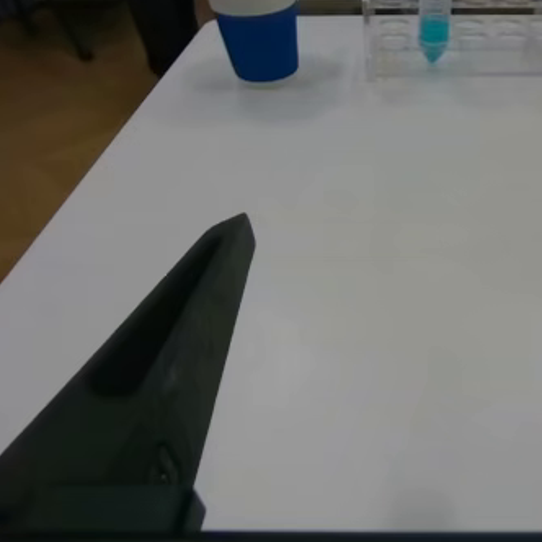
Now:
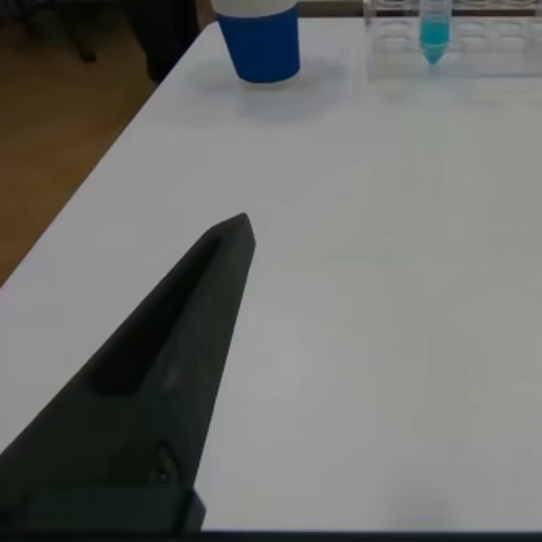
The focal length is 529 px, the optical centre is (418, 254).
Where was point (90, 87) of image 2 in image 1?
[88, 85]
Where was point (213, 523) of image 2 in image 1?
[212, 523]
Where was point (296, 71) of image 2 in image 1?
[294, 69]
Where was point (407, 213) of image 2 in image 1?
[406, 212]
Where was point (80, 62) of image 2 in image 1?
[78, 61]
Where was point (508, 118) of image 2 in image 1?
[508, 117]
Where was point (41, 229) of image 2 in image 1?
[39, 228]
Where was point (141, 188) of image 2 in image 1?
[138, 188]
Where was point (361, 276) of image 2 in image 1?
[360, 276]
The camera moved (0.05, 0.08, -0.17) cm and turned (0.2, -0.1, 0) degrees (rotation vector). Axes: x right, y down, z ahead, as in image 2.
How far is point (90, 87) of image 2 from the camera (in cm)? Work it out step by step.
Same point in image 1: (88, 85)
Lens distortion: small
Without the rotation = (88, 85) rotated by (-0.2, 0.1, 0) degrees = (90, 87)
Shift in x = 90 − 90 = 0 px, too small to triangulate
Depth by eye ≈ 207.2 cm
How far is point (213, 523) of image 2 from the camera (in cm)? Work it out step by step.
Same point in image 1: (212, 523)
Lens distortion: small
Without the rotation = (212, 523) rotated by (-0.2, 0.1, 0) degrees = (213, 525)
Shift in y = 525 − 523 = 2 px, too small to triangulate
Depth by eye ≈ 21.2 cm
